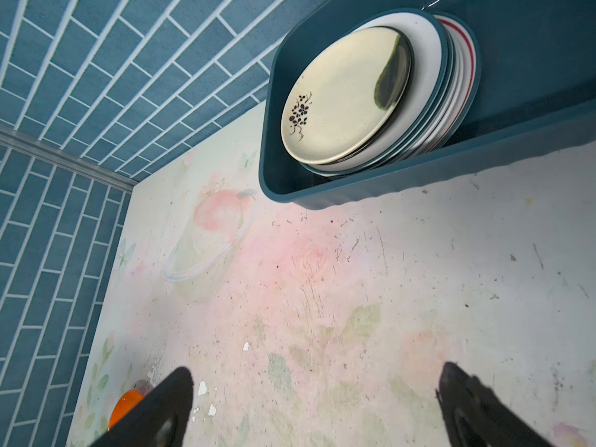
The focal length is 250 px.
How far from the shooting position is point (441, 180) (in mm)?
242

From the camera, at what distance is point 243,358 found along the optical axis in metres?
0.33

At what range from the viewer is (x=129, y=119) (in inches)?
23.44

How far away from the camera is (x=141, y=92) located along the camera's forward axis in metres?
0.53

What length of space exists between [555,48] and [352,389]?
1.111 ft

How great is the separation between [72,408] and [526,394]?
3.018ft

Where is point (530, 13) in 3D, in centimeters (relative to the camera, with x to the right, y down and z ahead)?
(22.0, -18.6, 23.4)

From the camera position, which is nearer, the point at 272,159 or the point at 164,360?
the point at 272,159

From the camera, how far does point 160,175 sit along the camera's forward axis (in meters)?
0.69

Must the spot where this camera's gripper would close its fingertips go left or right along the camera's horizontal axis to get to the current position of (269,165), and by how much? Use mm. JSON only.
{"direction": "left", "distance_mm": 37}

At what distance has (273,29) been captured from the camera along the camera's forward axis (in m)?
0.40

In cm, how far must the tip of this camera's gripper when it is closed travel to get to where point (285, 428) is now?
23.0

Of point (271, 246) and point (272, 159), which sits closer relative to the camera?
point (272, 159)

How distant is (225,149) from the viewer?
520 mm

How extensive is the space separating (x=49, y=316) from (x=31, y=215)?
9.29 inches

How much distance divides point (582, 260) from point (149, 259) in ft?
2.25

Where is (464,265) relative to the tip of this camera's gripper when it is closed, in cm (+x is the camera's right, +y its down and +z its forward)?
(14.0, -2.0, 11.6)

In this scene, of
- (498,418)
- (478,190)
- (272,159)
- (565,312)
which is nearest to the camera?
(498,418)

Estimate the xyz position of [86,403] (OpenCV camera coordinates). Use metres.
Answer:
(-0.477, 0.380, 0.576)

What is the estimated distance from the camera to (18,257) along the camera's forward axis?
0.63m

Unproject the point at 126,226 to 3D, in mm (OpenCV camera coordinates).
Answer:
(-490, 10, 746)

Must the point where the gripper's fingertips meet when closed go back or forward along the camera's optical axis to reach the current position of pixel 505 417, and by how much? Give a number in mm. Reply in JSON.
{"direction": "back", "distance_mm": 29}

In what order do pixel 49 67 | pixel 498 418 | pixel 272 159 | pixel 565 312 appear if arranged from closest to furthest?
pixel 498 418 → pixel 565 312 → pixel 272 159 → pixel 49 67

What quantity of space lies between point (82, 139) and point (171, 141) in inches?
8.65

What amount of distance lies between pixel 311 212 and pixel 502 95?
0.734ft

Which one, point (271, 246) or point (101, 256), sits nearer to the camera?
point (271, 246)

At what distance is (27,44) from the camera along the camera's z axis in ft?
1.48
